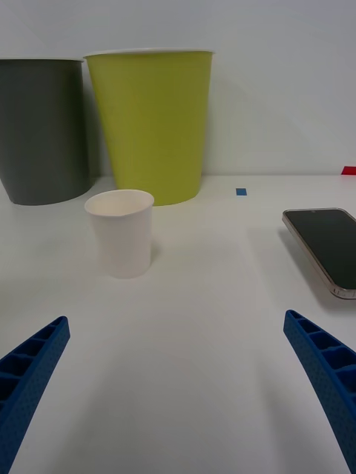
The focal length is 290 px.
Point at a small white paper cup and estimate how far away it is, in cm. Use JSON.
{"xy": [122, 233], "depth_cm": 28.8}
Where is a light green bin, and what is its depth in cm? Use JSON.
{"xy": [151, 127], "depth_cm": 43.3}
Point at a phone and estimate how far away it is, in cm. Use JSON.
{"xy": [325, 244], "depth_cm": 30.1}
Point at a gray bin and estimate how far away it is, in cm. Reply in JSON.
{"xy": [41, 133], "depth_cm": 46.4}
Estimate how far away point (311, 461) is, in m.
0.17
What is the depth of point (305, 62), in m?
0.52
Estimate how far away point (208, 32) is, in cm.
50.5
